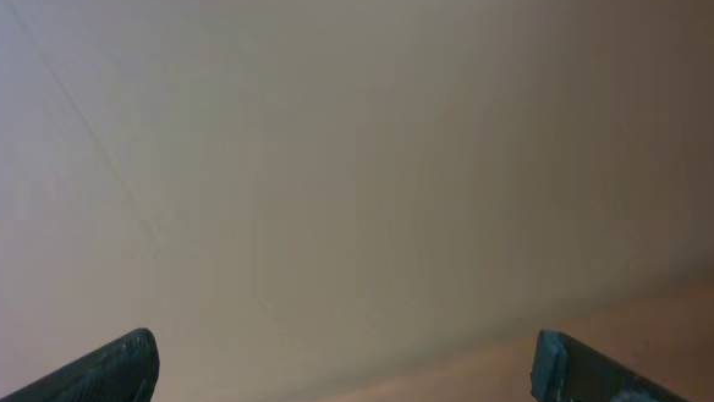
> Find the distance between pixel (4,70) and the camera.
I'd estimate 42 centimetres.
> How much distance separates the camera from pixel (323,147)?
I'd estimate 44 centimetres.
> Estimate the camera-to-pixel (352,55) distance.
Around 40 centimetres.
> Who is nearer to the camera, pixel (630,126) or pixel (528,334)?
Pixel (630,126) is the nearer one.
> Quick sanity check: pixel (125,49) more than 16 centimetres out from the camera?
yes
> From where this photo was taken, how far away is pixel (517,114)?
42 centimetres from the camera.
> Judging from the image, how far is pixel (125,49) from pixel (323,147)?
Around 23 centimetres, point to point.
